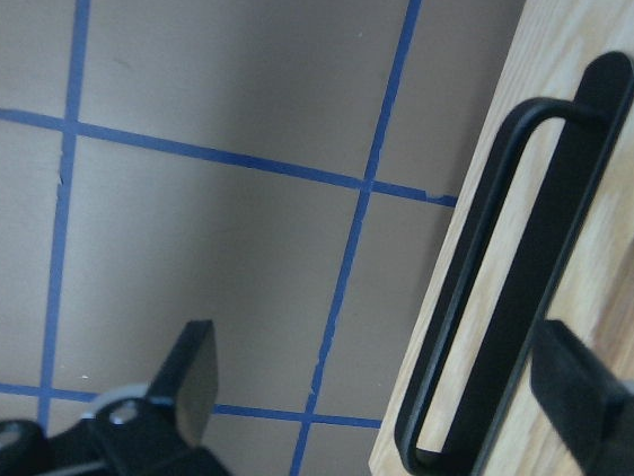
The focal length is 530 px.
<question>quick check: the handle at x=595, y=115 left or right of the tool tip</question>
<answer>right</answer>
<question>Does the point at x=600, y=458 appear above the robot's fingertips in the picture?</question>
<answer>no</answer>
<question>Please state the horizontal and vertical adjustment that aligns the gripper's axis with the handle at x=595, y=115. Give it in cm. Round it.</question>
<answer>right 10 cm, then up 6 cm</answer>
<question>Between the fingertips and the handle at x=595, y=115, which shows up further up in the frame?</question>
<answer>the handle at x=595, y=115</answer>
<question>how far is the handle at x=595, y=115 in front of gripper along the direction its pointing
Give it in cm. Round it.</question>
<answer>about 8 cm</answer>
